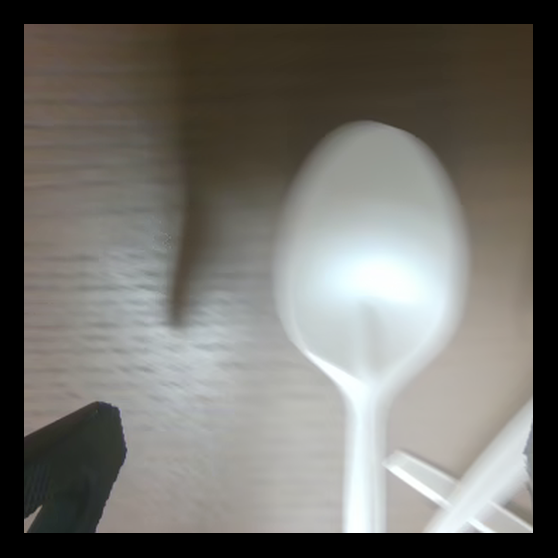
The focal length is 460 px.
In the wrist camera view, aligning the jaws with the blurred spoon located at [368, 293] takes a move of 1.1 cm right and 2.4 cm up.
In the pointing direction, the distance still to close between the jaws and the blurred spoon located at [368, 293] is 2.3 cm.
